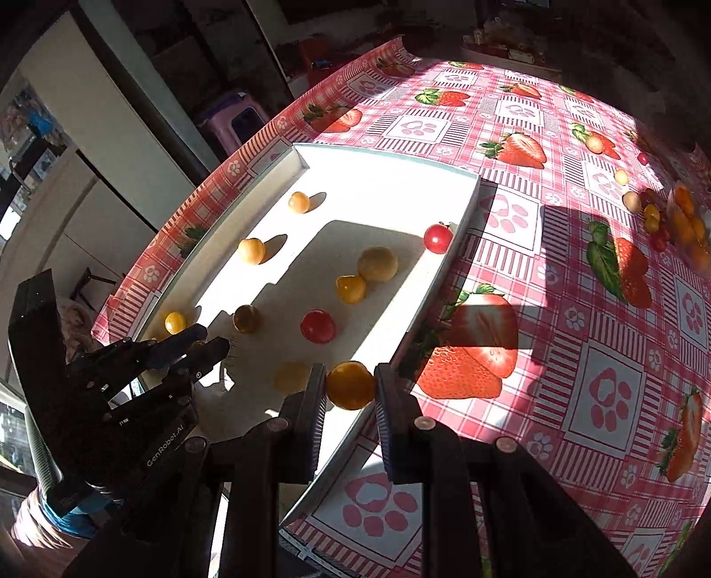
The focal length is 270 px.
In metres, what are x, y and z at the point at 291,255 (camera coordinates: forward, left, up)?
(0.232, 0.049, 0.042)

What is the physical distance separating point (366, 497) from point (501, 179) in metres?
0.287

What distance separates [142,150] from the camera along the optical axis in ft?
2.515

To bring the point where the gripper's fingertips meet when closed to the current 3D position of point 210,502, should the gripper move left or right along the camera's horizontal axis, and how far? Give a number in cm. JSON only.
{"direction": "left", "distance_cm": 3.7}

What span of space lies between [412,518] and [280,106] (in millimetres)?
2189

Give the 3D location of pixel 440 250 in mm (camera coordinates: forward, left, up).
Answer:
(188, -67, 39)

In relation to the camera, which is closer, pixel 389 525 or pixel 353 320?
pixel 389 525

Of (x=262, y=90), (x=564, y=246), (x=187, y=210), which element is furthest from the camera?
(x=262, y=90)

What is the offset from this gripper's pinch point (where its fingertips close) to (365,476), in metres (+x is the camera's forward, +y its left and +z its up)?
(0.015, -0.009, -0.070)

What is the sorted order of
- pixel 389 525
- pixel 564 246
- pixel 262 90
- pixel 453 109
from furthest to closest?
pixel 262 90, pixel 453 109, pixel 564 246, pixel 389 525

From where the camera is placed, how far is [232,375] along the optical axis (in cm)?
19.4

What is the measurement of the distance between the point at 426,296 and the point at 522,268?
95 millimetres

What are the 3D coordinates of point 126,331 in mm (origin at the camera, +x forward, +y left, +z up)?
(219, 236, -30)

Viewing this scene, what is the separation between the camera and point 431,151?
0.259m

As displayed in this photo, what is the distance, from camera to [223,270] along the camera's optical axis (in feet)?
0.818

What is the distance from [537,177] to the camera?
0.209 m

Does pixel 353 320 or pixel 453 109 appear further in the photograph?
pixel 453 109

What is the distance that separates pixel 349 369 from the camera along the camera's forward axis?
4.75 inches

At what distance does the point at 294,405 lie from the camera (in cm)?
9.0

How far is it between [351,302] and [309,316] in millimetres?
30

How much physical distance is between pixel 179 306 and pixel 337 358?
6.68 inches

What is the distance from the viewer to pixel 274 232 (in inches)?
9.90

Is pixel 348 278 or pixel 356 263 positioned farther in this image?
pixel 356 263

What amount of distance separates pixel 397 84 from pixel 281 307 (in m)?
0.452

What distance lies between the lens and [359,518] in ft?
0.431

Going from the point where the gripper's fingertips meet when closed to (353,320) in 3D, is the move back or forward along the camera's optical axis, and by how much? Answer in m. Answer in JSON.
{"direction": "forward", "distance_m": 0.061}

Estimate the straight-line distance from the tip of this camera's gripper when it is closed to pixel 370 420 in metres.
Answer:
0.049
